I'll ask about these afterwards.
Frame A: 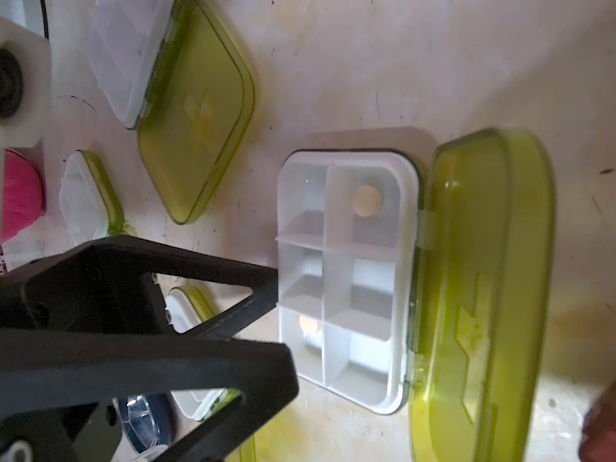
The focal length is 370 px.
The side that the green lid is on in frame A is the left.
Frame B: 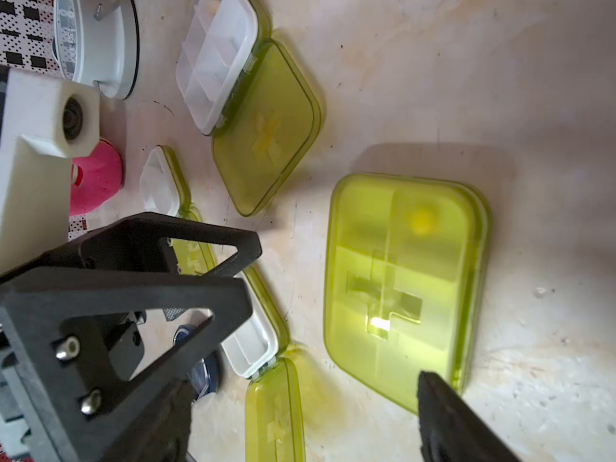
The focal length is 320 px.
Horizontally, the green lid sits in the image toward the right.
